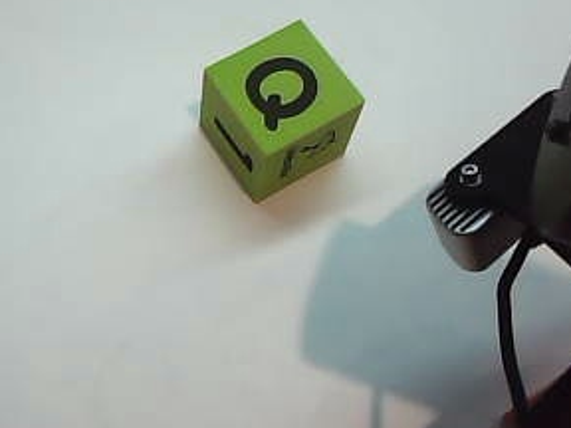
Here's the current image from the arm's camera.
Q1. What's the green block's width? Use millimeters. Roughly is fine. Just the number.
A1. 69

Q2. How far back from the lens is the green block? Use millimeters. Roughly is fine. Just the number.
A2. 388

